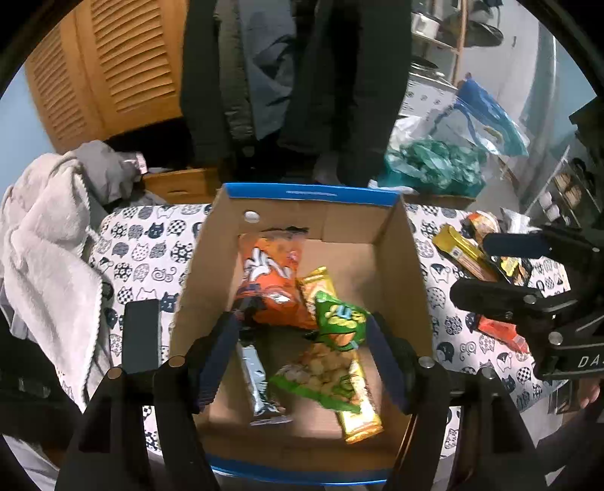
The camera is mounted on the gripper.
orange snack bag (x, y) = (270,283)
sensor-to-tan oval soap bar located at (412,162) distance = Not in this picture
viewer distance to the silver wrapper located at (259,378) = 230 mm
can see the green bag = Yes
